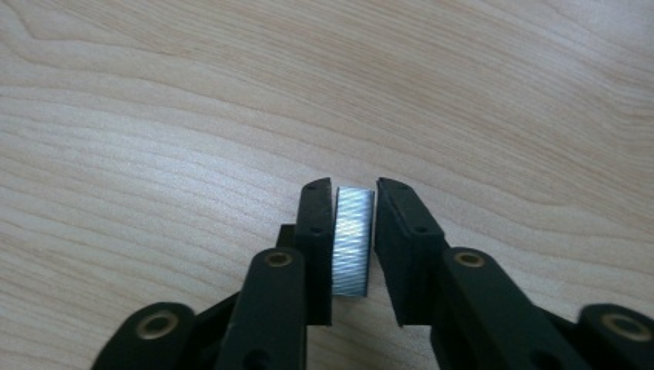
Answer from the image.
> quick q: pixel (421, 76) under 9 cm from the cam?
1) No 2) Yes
1
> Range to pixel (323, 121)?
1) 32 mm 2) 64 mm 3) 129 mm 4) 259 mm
3
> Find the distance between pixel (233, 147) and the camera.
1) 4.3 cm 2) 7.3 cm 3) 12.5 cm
3
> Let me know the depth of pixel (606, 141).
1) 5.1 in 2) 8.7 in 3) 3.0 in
1
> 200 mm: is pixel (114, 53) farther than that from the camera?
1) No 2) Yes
1
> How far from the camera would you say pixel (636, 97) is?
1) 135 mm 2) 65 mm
1
